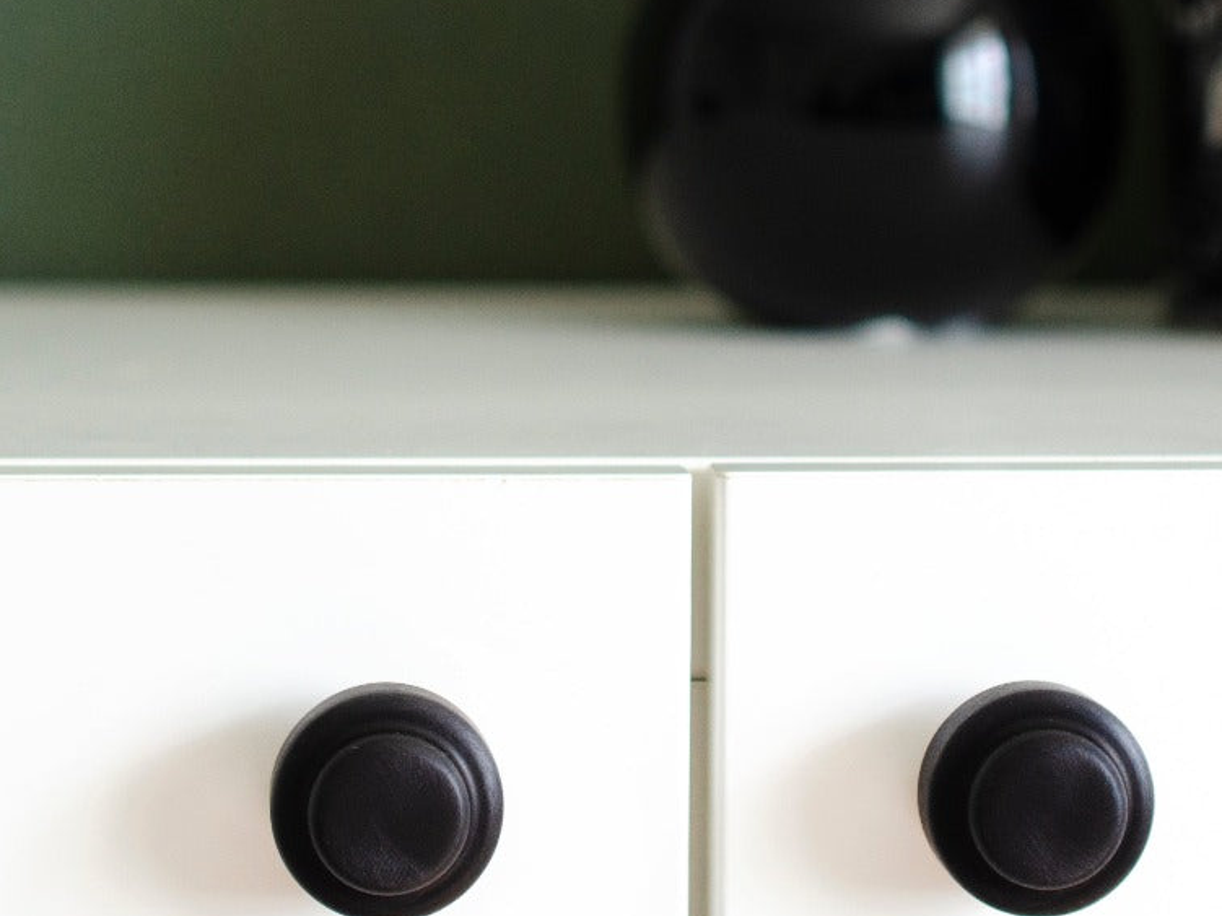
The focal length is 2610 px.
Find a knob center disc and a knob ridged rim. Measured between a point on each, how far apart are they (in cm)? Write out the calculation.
Knob center disc: at (389, 814), depth ≈ 36.5 cm
Knob ridged rim: at (368, 726), depth ≈ 36.8 cm
Gap across the image ≈ 1.2 cm
Depth gap = 36.8 − 36.5 = 0.3 cm
Distance = √(gap across the image² + depth gap²) = √(1.2² + 0.3²) = 1.2 cm
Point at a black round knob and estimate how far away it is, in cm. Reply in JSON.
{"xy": [384, 802], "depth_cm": 36.5}
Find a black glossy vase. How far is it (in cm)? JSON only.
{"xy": [872, 74], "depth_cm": 56.5}
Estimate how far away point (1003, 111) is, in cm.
57.2
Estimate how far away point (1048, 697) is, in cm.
37.5
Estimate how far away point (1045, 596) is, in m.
0.384
